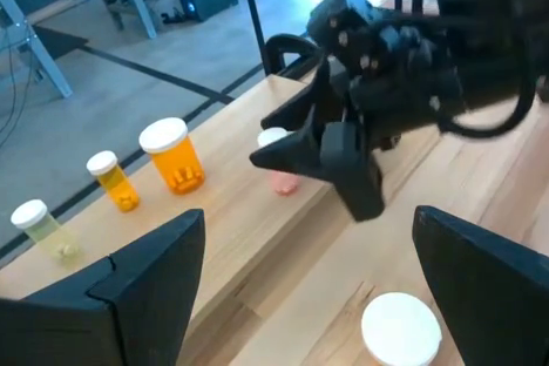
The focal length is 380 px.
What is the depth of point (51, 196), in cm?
195.5
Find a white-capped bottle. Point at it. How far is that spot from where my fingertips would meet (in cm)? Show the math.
Where the fingertips would meet: pixel (309, 225), depth ≈ 11.0 cm
White-capped bottle: pixel (399, 329), depth ≈ 22.5 cm
Forward = object depth - fingertip depth = 22.5 - 11.0 = 11.5 cm
Right of the fingertips ≈ 6.5 cm
Down from the fingertips ≈ 8.3 cm
Distance = √(forward² + right² + down²) = √(11.5² + 6.5² + 8.3²) = 15.6 cm
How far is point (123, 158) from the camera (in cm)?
207.0
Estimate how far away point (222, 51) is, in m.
2.861
